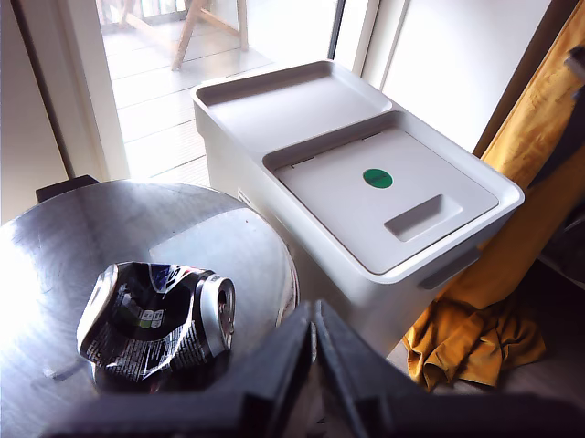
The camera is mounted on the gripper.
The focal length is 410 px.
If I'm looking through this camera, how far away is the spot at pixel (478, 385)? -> 101.5 cm
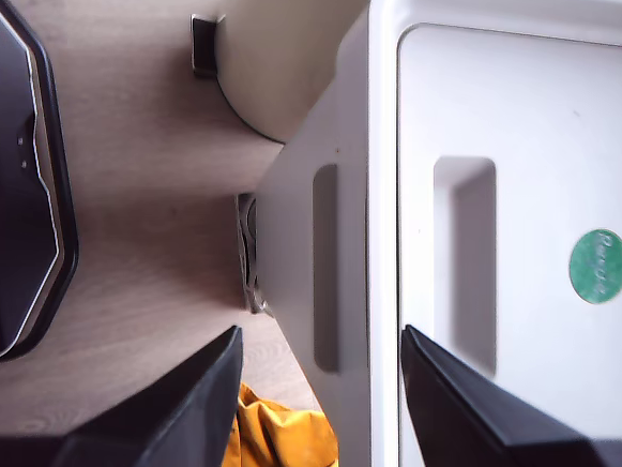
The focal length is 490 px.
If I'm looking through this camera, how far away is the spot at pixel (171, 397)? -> 9.1 cm
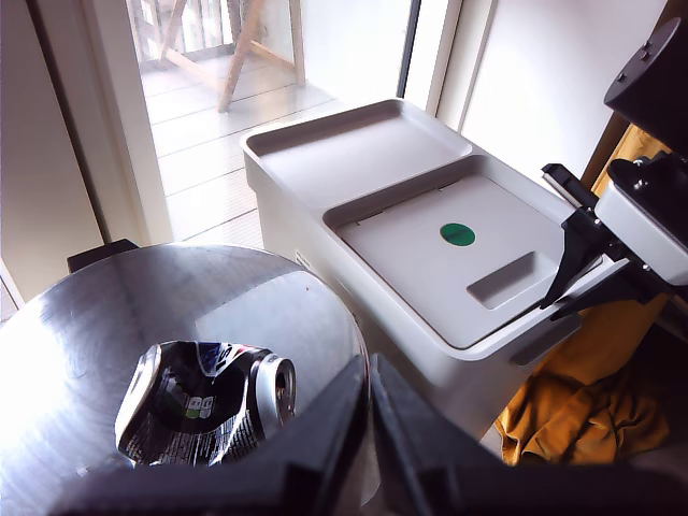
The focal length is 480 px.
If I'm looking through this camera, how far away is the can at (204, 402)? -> 32.0 cm
